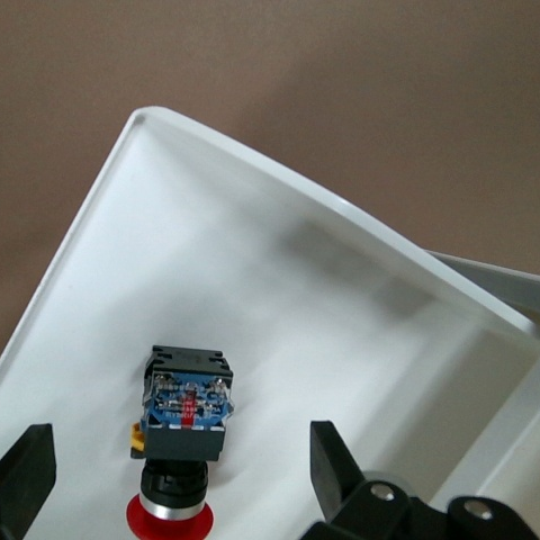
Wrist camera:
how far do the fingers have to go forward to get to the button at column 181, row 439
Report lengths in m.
0.01
